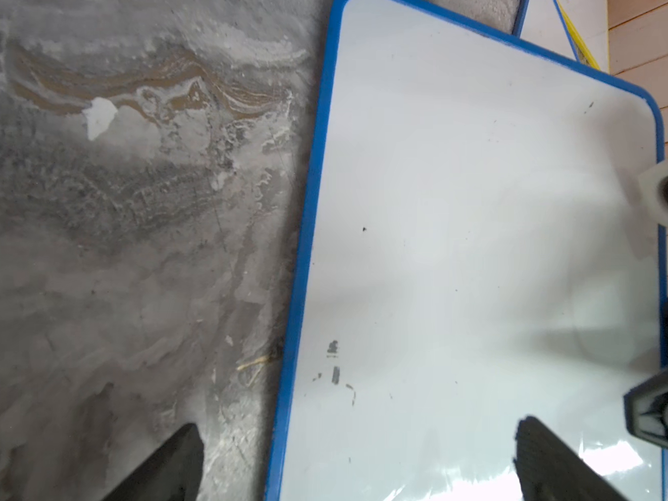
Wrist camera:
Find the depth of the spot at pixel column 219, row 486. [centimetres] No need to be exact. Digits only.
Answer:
12
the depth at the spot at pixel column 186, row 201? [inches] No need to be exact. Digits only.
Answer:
5
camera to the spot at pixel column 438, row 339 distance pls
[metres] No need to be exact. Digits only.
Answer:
0.16
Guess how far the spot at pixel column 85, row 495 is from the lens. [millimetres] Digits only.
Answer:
103
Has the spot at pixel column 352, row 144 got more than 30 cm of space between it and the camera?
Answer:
No
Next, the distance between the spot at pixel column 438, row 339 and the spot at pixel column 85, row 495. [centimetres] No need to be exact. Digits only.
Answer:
13
